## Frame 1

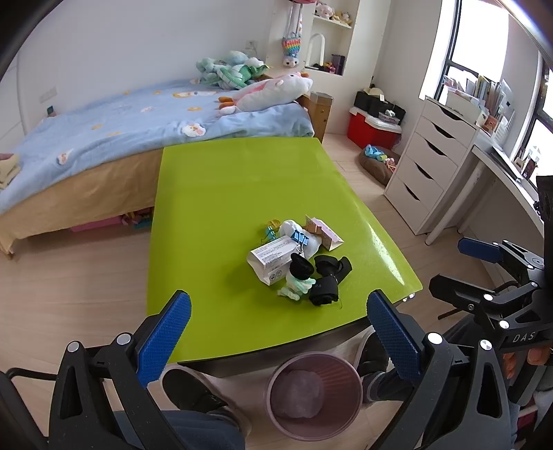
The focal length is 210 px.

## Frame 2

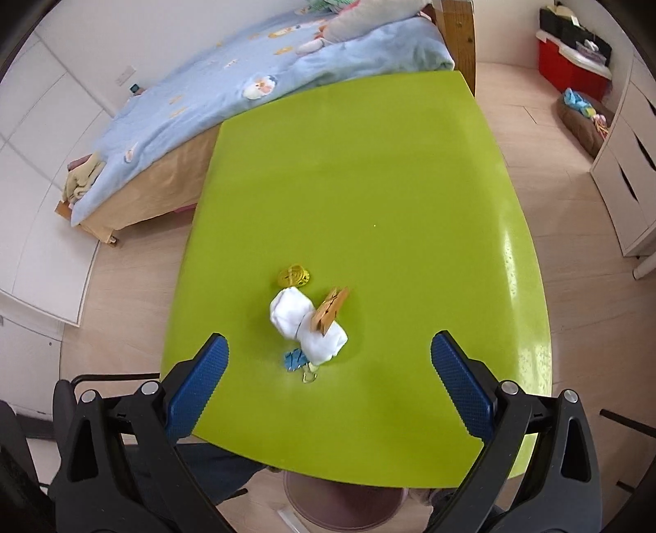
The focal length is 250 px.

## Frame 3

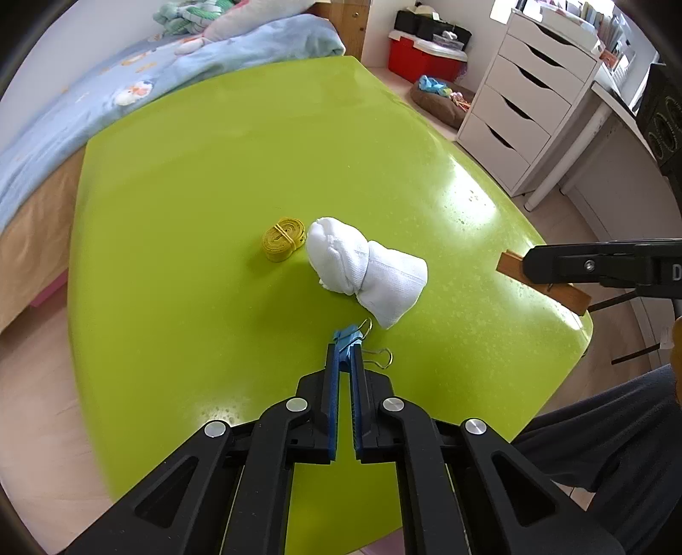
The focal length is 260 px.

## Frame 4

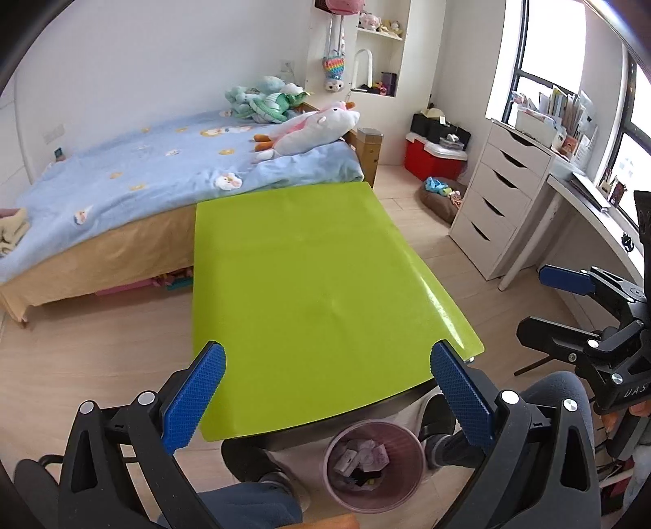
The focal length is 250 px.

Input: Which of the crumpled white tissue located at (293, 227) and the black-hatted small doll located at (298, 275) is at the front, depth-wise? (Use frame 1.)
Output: black-hatted small doll
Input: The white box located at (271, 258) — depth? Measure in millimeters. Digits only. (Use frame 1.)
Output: 288
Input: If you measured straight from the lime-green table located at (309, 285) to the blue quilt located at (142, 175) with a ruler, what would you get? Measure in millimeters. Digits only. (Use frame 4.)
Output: 804
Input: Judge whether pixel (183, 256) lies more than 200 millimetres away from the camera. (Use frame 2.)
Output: Yes.
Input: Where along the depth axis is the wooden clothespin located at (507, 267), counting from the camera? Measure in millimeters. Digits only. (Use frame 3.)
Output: 126
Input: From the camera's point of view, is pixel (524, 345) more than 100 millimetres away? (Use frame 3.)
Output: Yes.
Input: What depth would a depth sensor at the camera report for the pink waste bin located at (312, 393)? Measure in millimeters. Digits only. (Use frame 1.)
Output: 483
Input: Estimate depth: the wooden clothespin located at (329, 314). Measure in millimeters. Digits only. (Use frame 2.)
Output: 190
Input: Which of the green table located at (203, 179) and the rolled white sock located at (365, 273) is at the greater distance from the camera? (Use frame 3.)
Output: green table
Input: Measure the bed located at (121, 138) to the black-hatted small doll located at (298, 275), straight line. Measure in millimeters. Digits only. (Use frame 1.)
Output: 700
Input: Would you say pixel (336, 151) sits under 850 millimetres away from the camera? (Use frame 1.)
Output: No.
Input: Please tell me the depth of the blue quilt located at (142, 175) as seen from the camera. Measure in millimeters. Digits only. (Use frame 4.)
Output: 687
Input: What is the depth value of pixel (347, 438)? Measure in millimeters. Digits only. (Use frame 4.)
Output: 524
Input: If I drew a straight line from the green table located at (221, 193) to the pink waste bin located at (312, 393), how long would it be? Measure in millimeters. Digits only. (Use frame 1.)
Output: 586
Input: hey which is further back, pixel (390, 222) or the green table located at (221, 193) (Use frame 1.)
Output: pixel (390, 222)
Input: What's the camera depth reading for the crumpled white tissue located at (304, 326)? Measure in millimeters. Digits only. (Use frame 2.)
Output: 194
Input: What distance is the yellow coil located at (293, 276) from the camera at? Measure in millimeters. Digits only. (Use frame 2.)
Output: 243
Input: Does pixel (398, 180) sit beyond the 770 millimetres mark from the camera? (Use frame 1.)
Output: Yes.
